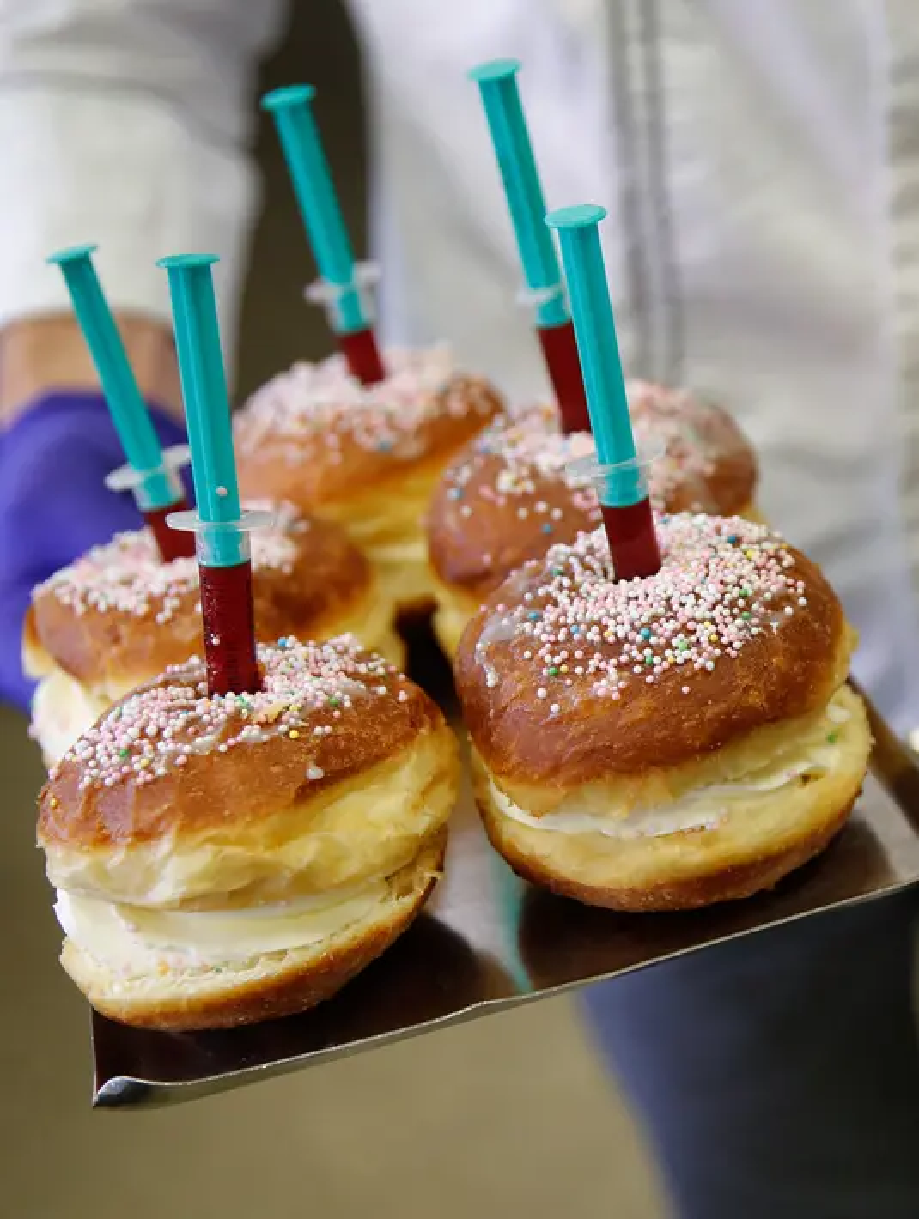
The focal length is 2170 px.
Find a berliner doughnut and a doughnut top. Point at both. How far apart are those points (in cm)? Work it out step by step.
Berliner doughnut: pixel (248, 835), depth ≈ 43.2 cm
Doughnut top: pixel (231, 745), depth ≈ 44.2 cm
Gap across the image ≈ 1.8 cm
Depth gap = 44.2 - 43.2 = 1.0 cm
Total distance = sqrt(gap across the image^2 + depth gap^2) = sqrt(1.8^2 + 1.0^2) = 2.1 cm
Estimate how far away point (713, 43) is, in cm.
58.5
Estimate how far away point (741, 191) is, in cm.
59.5
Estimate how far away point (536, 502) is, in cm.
54.0
